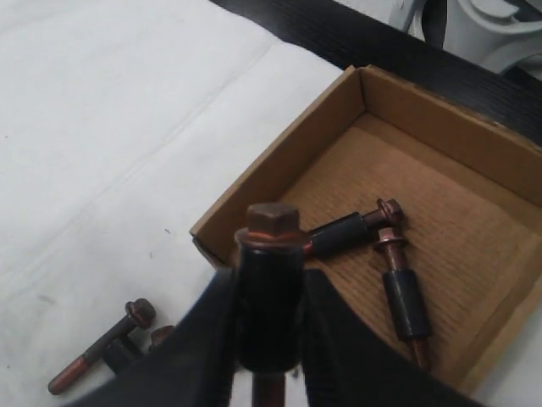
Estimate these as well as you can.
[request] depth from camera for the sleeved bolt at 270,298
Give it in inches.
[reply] Approx. 4.1 inches.
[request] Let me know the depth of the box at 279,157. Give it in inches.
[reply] Approx. 10.4 inches.
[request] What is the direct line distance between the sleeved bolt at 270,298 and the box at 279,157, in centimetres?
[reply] Approx. 16.7 centimetres.
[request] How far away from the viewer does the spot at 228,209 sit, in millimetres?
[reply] Approx. 252 millimetres.
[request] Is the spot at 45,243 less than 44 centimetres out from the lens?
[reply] Yep.
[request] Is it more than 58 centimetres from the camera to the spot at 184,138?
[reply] Nope.
